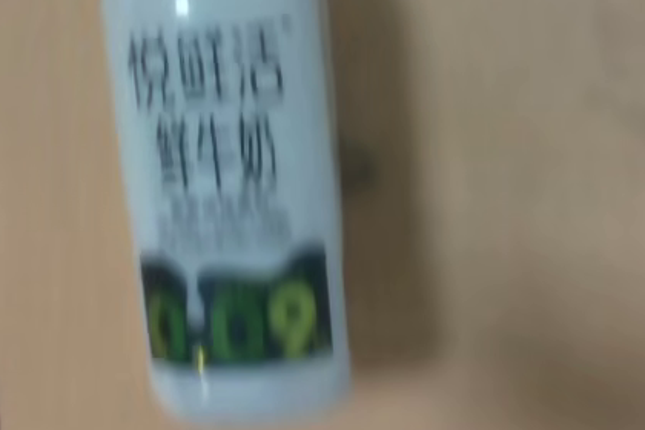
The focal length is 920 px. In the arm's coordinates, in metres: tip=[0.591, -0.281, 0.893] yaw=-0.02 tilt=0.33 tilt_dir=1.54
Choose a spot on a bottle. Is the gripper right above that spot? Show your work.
Bottle: at (223, 99)
Where the gripper would land: (325, 249)
Gap right in the image ≈ -0.023 m
Gap up in the image ≈ 0.036 m
Image right, in the arm's axes = (cos(yaw), sin(yaw)) = (cos(-0.02), sin(-0.02)) = (1.000, -0.020)
Image up, in the arm's axes = (-sin(yaw), cos(yaw)) = (0.020, 1.000)
Move = gap right × image right + gap up × image up = -0.023 × (1.000, -0.020) + 0.036 × (0.020, 1.000) = (-0.022, 0.036) m
New position = tip + move = (0.591, -0.281) + (-0.022, 0.036) = (0.569, -0.245) m
Distance to move = √((-0.022)² + 0.036²) = 0.042 m
Lined up (within 0.02 m)? 0.042 ≥ 0.02, so no
